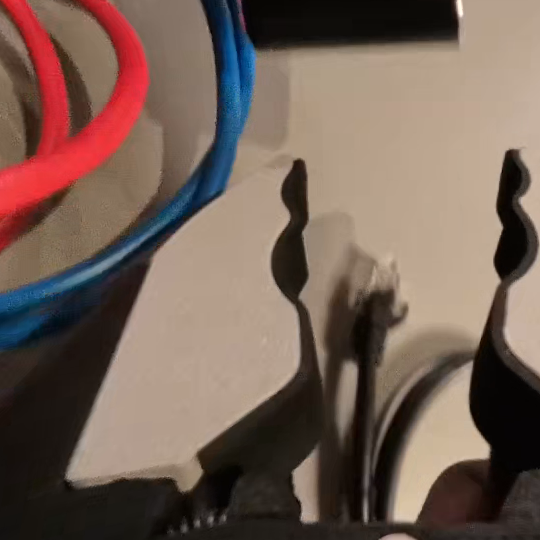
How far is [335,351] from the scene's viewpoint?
0.18 m

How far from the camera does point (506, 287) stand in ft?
0.27

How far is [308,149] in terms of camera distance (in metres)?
0.21

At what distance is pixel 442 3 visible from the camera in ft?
0.36

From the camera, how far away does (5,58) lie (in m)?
0.18

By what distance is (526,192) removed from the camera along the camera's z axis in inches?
3.89

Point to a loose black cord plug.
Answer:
[378, 290]

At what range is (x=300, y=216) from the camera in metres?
0.12

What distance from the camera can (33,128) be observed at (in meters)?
0.17
